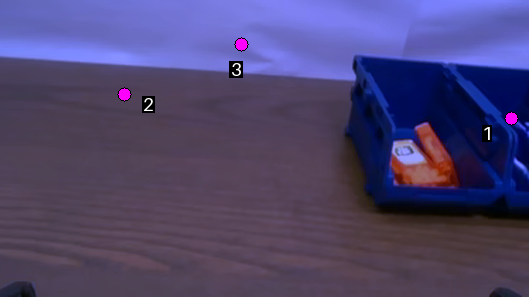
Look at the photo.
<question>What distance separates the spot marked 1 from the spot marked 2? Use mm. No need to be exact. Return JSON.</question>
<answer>{"value_mm": 445}</answer>
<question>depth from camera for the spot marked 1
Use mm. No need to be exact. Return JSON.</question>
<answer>{"value_mm": 516}</answer>
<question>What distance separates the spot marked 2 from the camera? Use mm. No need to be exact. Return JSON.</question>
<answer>{"value_mm": 544}</answer>
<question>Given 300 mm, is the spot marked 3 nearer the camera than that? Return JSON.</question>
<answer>{"value": false}</answer>
